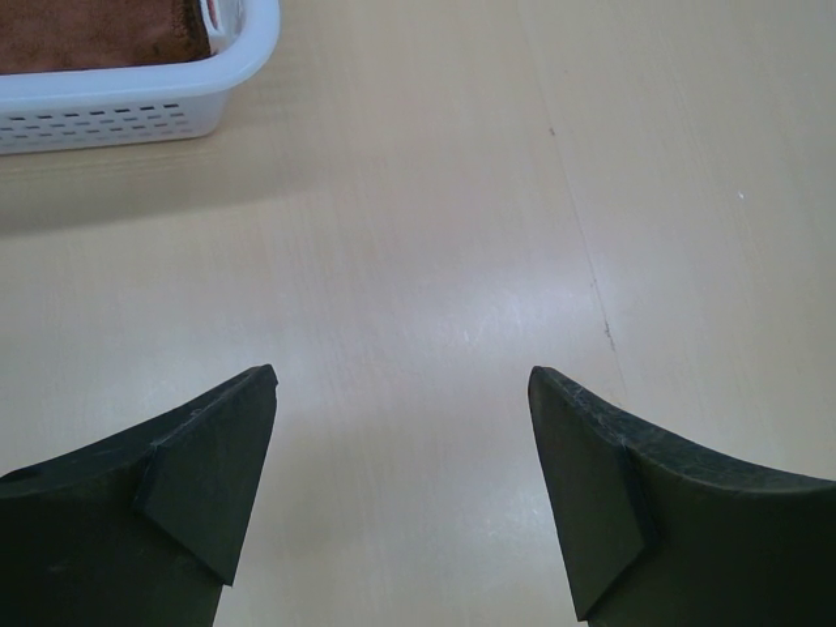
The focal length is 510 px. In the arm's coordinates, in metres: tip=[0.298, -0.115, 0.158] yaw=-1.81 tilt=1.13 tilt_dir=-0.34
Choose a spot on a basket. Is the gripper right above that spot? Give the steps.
Basket: at (244, 26)
Going straight down, the gripper lands at: (359, 409)
Offset right in the image ~ -0.059 m
Offset up in the image ~ 0.146 m
Image right, in the arm's axes = (cos(yaw), sin(yaw)) = (cos(-1.81), sin(-1.81)) = (-0.237, -0.972)
Image up, in the arm's axes = (-sin(yaw), cos(yaw)) = (0.972, -0.237)
Move = offset right * image right + offset up * image up = -0.059 * (-0.237, -0.972) + 0.146 * (0.972, -0.237) = (0.156, 0.023) m
Goal = tip + move = (0.298, -0.115) + (0.156, 0.023) = (0.454, -0.092) m
Length of the move = sqrt(0.156**2 + 0.023**2) = 0.158 m
Lined up (within 0.02 m)? 0.158 >= 0.02, so no
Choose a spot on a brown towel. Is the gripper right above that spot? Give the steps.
Brown towel: at (47, 35)
Going straight down, the gripper lands at: (359, 409)
Offset right in the image ~ -0.160 m
Offset up in the image ~ 0.175 m
Image right, in the arm's axes = (cos(yaw), sin(yaw)) = (cos(-1.81), sin(-1.81)) = (-0.237, -0.972)
Image up, in the arm's axes = (-sin(yaw), cos(yaw)) = (0.972, -0.237)
Move = offset right * image right + offset up * image up = -0.160 * (-0.237, -0.972) + 0.175 * (0.972, -0.237) = (0.208, 0.114) m
Goal = tip + move = (0.298, -0.115) + (0.208, 0.114) = (0.506, -0.001) m
Length of the move = sqrt(0.208**2 + 0.114**2) = 0.237 m
Lined up (within 0.02 m)? 0.237 >= 0.02, so no
